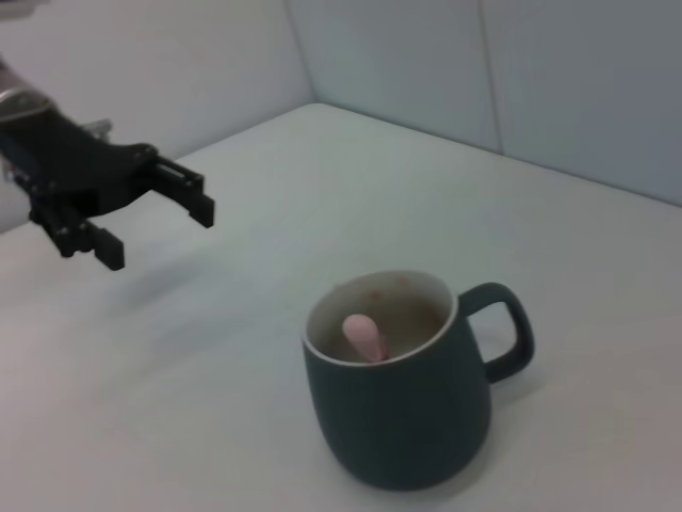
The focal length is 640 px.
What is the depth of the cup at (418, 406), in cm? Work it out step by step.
Physical size ≈ 11.7 cm
Edge pixels: (418, 272), (418, 489)
Size in the image = 489 - 272 = 217 px
Distance = focal length × physical size / size in the image = 640 × 11.7 / 217 = 34.5 cm
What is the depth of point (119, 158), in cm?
48.6
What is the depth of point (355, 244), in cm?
58.5
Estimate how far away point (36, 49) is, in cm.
80.3
